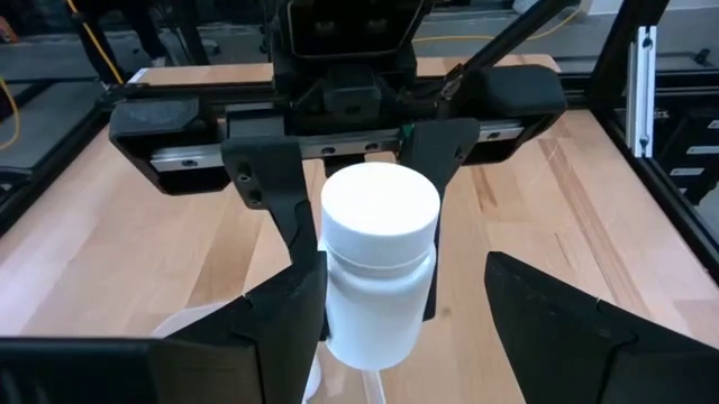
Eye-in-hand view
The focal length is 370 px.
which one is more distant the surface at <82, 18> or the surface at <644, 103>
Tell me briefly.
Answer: The surface at <82, 18>.
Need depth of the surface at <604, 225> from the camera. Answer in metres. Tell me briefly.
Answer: Maybe 0.369 m.
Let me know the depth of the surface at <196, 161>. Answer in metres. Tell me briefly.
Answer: About 0.154 m.
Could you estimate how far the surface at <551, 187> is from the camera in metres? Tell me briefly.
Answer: 0.410 m from the camera.
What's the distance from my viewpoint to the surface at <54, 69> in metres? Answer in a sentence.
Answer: Its depth is about 2.589 m.
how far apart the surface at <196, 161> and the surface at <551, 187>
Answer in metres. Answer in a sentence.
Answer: I get 0.383 m.
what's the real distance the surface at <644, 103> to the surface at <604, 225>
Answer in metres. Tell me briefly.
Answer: About 0.180 m.
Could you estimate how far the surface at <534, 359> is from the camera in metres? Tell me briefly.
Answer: Roughly 0.079 m.
